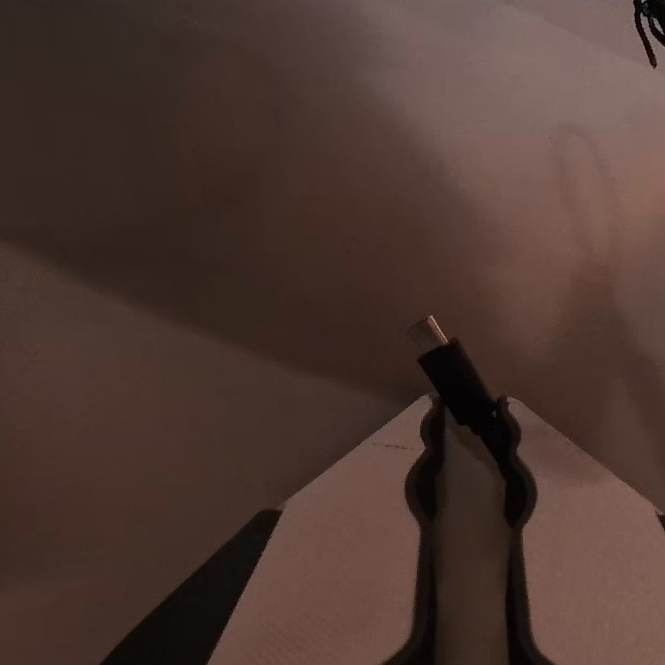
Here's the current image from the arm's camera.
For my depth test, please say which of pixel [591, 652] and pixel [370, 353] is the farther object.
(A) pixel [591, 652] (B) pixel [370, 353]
B
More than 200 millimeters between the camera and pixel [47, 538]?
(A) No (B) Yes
A
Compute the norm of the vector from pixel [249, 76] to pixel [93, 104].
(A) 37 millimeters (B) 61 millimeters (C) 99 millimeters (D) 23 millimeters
A
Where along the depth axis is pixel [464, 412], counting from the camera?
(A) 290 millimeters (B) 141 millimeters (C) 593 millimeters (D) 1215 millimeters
B
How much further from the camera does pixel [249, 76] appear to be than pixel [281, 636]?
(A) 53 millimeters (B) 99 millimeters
B
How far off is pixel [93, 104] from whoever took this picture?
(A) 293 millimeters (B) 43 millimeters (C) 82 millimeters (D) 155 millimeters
D
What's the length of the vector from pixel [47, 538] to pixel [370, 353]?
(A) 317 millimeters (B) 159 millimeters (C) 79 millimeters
C
